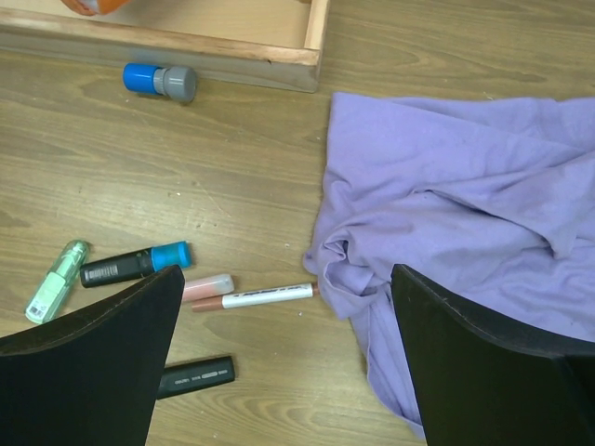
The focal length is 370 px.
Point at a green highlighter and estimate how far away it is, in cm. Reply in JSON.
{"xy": [42, 308], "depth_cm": 34.1}
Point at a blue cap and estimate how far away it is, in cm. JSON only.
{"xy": [177, 253], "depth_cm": 34.5}
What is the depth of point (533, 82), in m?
0.382
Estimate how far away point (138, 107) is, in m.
0.376
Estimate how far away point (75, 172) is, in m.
0.369
